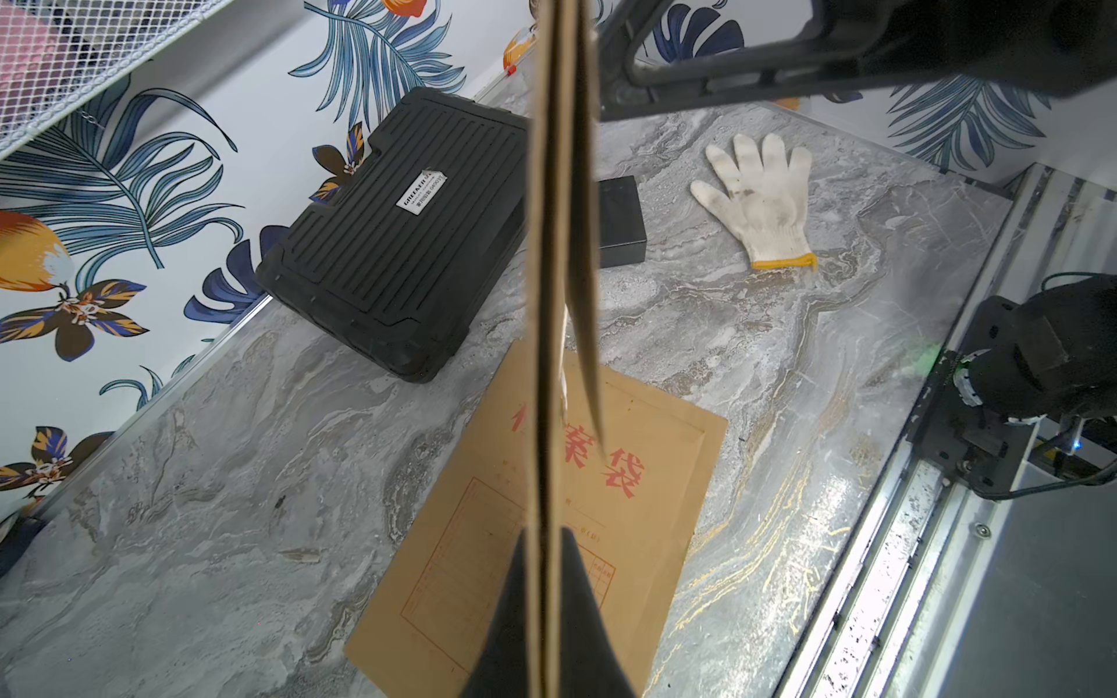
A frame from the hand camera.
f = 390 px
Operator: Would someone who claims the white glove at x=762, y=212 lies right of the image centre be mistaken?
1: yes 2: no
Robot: 2
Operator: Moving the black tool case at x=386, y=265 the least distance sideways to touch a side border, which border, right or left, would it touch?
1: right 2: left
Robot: 2
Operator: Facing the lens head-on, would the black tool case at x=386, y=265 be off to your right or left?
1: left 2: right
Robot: 2
